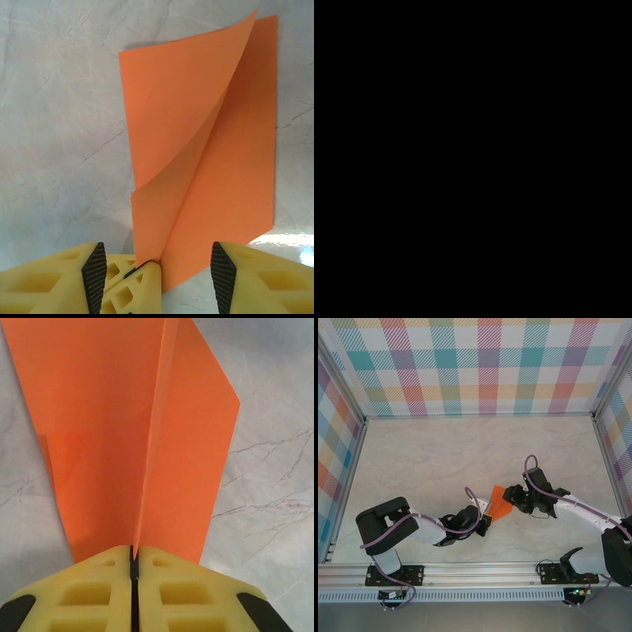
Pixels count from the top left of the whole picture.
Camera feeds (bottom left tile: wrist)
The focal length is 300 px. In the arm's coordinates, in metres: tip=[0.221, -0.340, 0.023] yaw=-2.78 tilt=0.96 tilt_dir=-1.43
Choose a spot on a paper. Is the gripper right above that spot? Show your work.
Paper: at (113, 403)
Going straight down, the gripper lands at: (127, 565)
Offset right in the picture ≈ -0.007 m
Offset up in the picture ≈ 0.059 m
Picture right, in the arm's axes = (cos(yaw), sin(yaw)) = (cos(-2.78), sin(-2.78)) = (-0.935, -0.354)
Picture up, in the arm's axes = (-sin(yaw), cos(yaw)) = (0.354, -0.935)
Move = offset right × picture right + offset up × picture up = -0.007 × (-0.935, -0.354) + 0.059 × (0.354, -0.935) = (0.027, -0.053) m
New position = tip + move = (0.221, -0.340) + (0.027, -0.053) = (0.248, -0.393) m
Length of the move = √(0.027² + (-0.053)²) = 0.059 m
Lined up (within 0.02 m)? 0.059 ≥ 0.02, so no
